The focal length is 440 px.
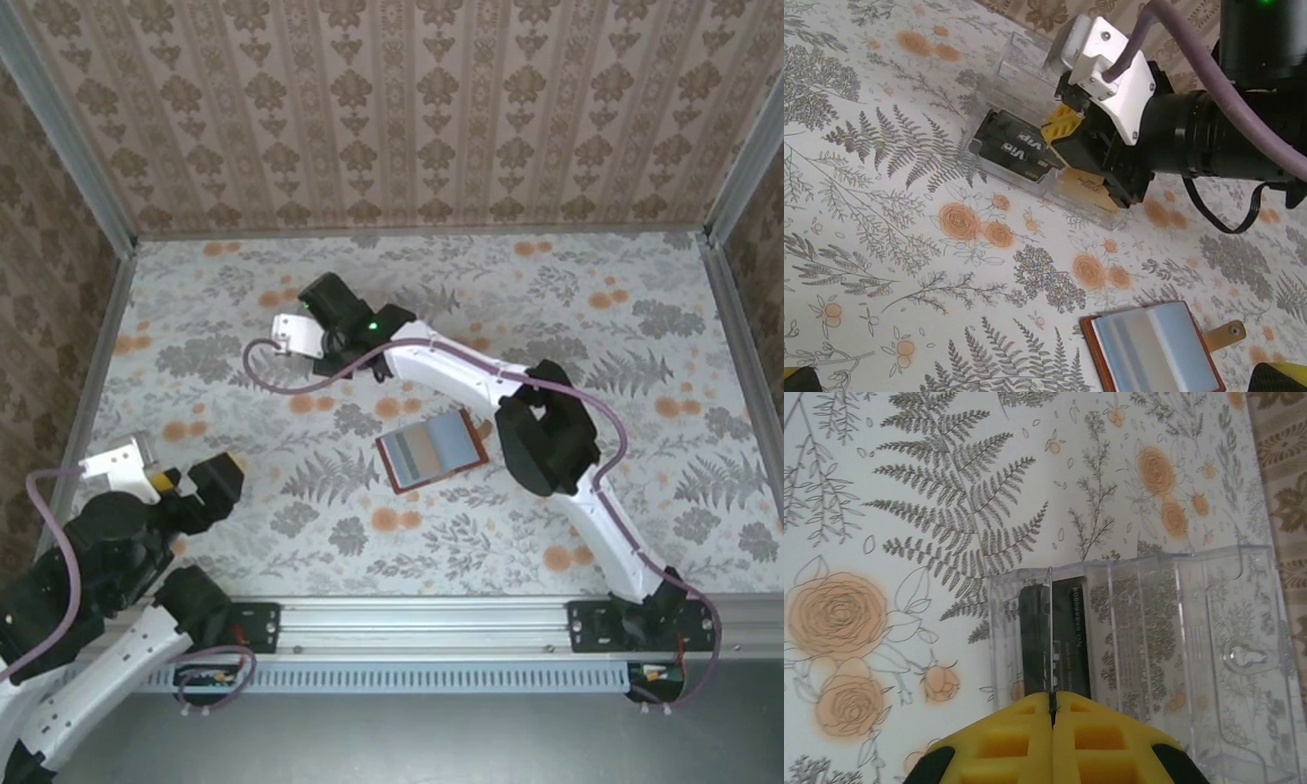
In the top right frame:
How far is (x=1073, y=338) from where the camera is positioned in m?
0.400

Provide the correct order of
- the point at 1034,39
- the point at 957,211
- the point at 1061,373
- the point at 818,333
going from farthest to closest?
the point at 1034,39 > the point at 957,211 > the point at 1061,373 > the point at 818,333

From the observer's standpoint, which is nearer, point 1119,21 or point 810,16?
point 810,16

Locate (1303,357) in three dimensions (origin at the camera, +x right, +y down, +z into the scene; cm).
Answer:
(34.8, 21.7, 59.1)

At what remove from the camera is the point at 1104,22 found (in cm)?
28.3

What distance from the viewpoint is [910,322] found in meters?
0.325

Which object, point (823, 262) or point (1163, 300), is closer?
point (823, 262)

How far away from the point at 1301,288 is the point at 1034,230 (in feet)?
1.605

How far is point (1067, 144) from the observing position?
1.145 feet

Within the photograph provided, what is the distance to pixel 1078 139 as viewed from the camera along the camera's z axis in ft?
1.095

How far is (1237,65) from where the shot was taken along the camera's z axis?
0.265m

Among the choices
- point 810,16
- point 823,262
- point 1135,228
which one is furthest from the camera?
point 1135,228

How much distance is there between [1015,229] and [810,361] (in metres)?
0.218

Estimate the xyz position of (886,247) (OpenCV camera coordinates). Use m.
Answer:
(-0.128, 0.042, 0.348)

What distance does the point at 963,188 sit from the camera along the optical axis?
429 mm

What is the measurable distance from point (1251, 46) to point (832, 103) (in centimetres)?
34.2

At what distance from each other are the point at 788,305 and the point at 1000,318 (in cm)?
16.3

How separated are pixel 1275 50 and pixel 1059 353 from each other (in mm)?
278

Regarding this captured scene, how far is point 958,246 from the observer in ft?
1.271

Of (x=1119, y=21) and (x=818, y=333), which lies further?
(x=1119, y=21)

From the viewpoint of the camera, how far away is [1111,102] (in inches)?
11.59

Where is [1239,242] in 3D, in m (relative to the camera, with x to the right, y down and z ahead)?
(0.290, 0.071, 0.666)

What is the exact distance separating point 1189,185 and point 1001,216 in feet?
0.581
